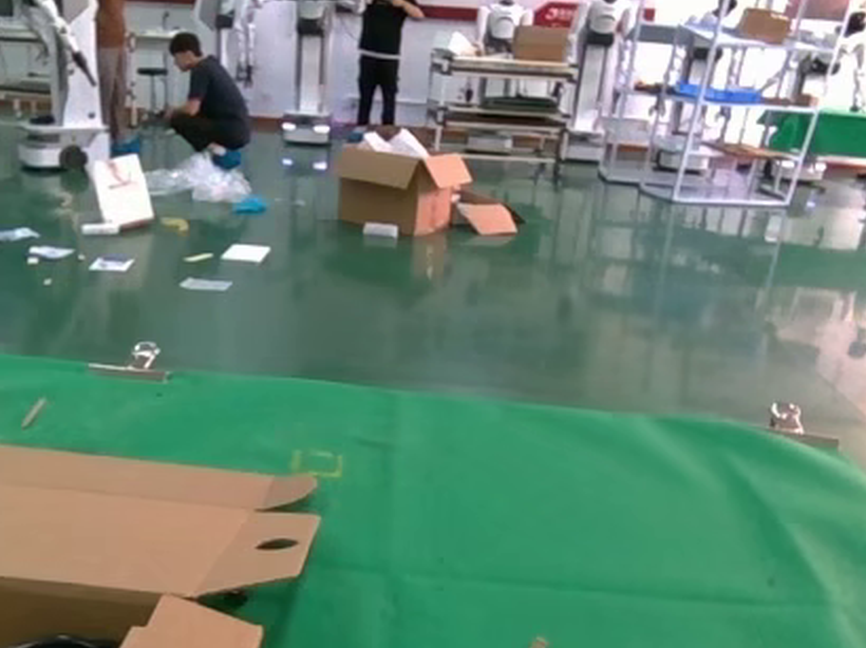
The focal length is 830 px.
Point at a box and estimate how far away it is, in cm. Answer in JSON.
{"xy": [396, 188], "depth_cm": 410.4}
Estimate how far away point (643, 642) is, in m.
0.465
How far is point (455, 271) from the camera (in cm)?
368.8
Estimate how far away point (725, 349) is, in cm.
303.4
